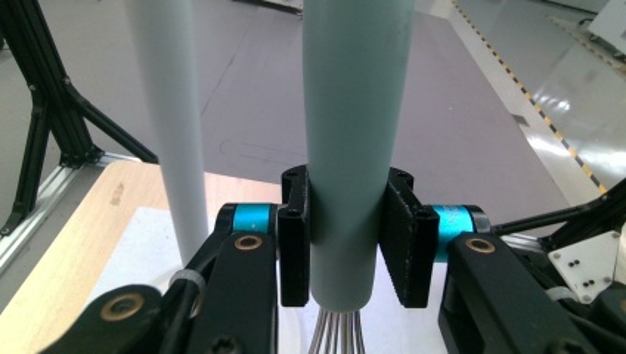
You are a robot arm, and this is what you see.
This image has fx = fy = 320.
From where the picture was taken, the surface at (576, 19) is about 3.82 m away.
From where the picture was taken, the surface at (37, 130) is about 1.05 m away.
From where the picture was taken, the pale green handle seen at (355, 148) is about 0.08 m away.
